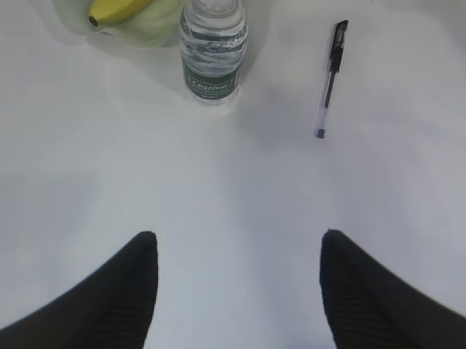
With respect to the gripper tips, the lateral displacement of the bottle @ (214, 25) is 1.8 centimeters left.
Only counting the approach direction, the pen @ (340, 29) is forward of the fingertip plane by 35.5 centimeters.
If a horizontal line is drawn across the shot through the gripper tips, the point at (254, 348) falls below it.
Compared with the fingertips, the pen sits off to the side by 12.2 centimeters right.
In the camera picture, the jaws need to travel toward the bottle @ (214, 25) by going up.
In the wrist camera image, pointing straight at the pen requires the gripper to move up.
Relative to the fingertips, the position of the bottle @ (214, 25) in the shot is higher.
